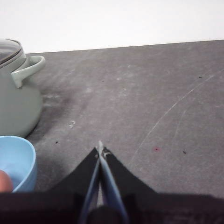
[request] Which is the more faraway one, the point at column 218, row 41 or the point at column 60, row 129?
[reply] The point at column 218, row 41 sits farther back.
[request] Between the point at column 143, row 90 and the point at column 12, row 20, what's the distance?
[reply] They're about 62.3 cm apart.
[request] How far does the camera sit from the point at column 151, row 123?
[reply] It's roughly 35.9 cm from the lens.
[request] depth from camera for the point at column 12, row 20
[reply] It's 77.8 cm away.
[request] How far is the point at column 143, row 90 from me, looking through this camera?
[reply] About 46.0 cm from the camera.
